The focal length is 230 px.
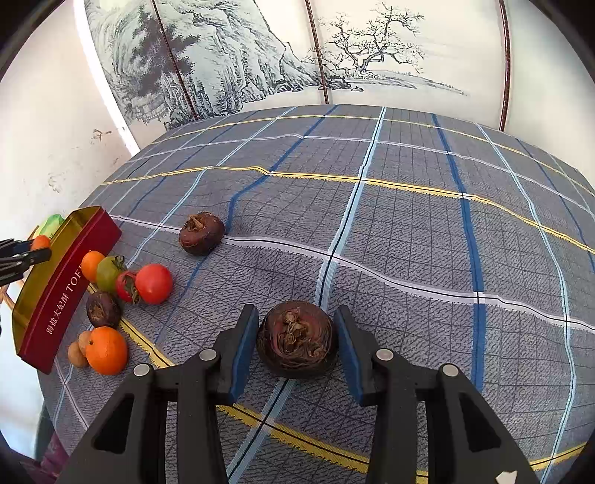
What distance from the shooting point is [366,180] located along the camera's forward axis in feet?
0.697

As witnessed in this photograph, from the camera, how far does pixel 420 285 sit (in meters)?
0.130

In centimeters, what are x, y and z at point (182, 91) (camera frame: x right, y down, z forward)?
(-42.1, -59.5, 61.1)

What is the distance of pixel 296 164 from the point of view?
25.5 cm

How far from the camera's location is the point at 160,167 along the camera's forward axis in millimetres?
379

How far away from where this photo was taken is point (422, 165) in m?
0.218

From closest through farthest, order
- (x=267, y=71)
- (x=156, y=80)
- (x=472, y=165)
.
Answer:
(x=472, y=165) → (x=267, y=71) → (x=156, y=80)

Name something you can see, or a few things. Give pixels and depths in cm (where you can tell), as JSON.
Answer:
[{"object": "dark brown water chestnut", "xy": [296, 335]}, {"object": "painted folding screen", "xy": [335, 56]}, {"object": "grey-blue checked cloth", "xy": [428, 242], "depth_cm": 15.0}]

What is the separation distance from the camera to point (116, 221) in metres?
0.278

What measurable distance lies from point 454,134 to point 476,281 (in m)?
0.293

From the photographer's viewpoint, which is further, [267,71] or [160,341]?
[267,71]

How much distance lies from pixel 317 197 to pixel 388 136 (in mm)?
177

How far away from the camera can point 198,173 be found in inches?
11.78

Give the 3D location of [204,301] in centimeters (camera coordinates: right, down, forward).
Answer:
(-6.2, 3.3, 14.5)

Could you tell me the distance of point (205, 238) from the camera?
17.2 cm

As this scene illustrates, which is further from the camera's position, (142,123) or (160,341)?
(142,123)

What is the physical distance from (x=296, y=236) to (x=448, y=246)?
117mm

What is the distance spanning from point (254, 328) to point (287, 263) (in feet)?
0.177
